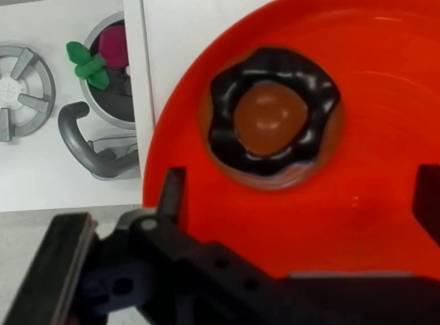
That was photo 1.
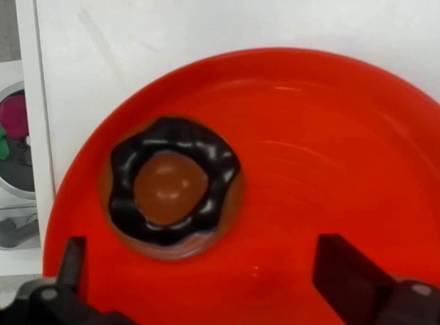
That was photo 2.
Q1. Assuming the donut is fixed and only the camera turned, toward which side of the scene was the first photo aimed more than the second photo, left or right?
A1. left

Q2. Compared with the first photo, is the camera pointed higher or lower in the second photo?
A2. higher

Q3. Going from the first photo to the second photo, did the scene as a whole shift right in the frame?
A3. no

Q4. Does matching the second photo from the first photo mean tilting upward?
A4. yes

